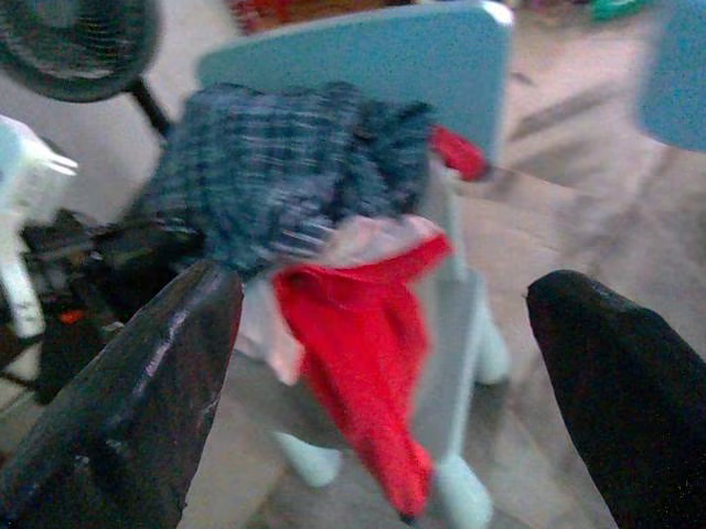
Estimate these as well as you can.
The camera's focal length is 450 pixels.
How far away from the viewer does point x=137, y=328 sit? No need to be exact. Don't use digits.
Sixty-nine millimetres.
Of the two, the red garment @ x=371, y=347 and point x=614, y=501, which is closest to the camera?
Point x=614, y=501.
How much farther into the scene does point x=640, y=153 lie than point x=186, y=104? No need to be exact. Don't use digits.
Six hundred eighty-one millimetres.
